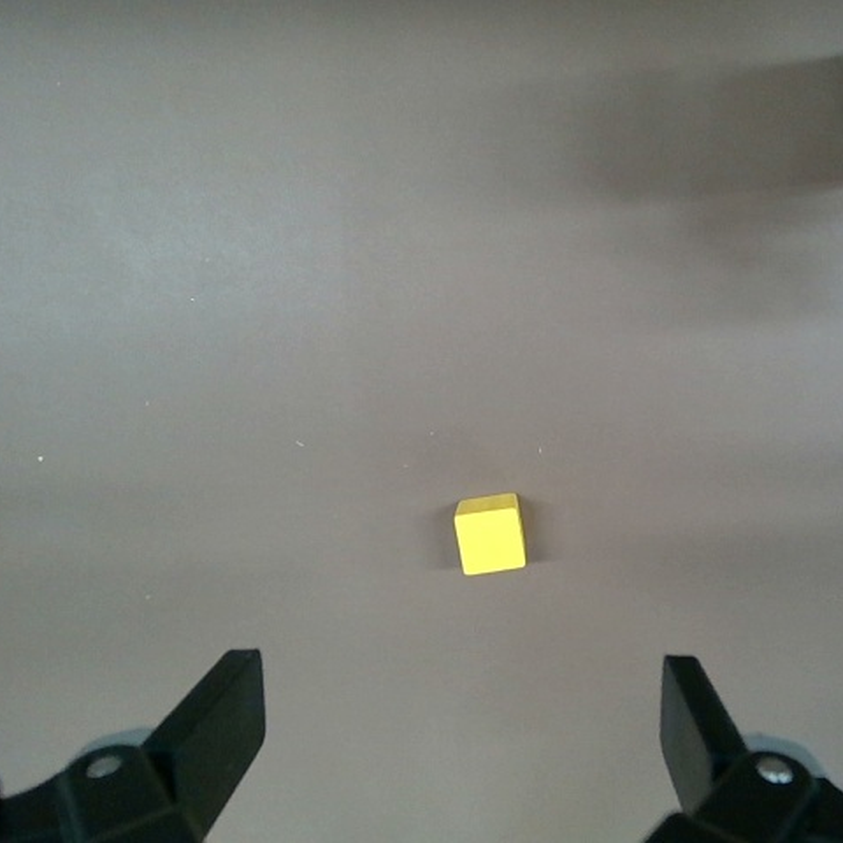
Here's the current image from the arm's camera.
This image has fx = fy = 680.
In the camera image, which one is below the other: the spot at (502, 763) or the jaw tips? The spot at (502, 763).
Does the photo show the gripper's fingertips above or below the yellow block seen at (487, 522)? Below.
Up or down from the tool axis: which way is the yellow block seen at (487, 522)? down
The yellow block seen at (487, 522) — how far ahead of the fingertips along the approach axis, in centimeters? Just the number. 36
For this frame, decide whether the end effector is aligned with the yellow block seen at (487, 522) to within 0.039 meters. No.
